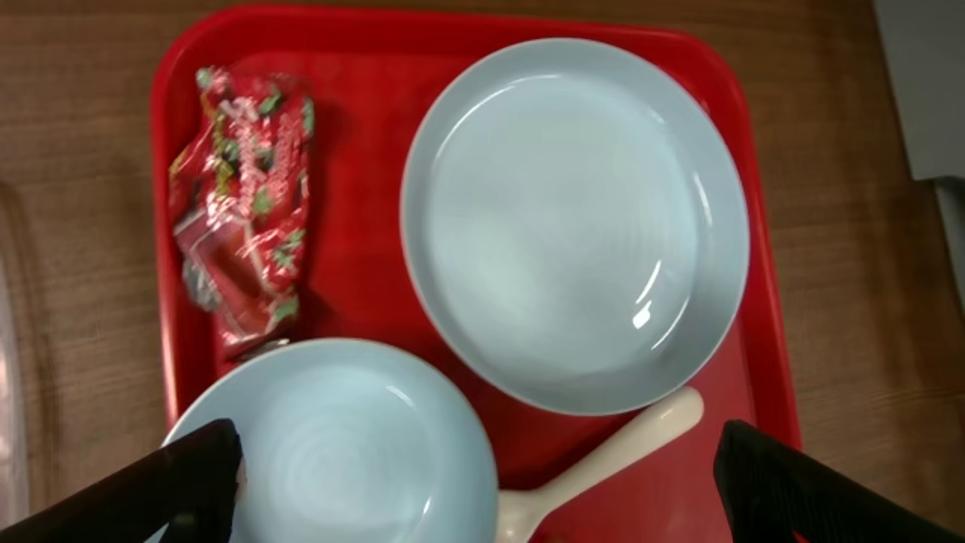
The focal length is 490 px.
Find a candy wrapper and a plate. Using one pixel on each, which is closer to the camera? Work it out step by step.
Candy wrapper: at (238, 168), depth ≈ 20.2 cm
Plate: at (575, 211), depth ≈ 25.6 cm
Compare the depths: 20.2 < 25.6
Answer: candy wrapper
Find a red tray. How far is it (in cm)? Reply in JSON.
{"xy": [380, 59], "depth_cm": 23.7}
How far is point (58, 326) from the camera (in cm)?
19.2
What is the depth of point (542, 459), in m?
0.237
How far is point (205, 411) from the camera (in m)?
0.164
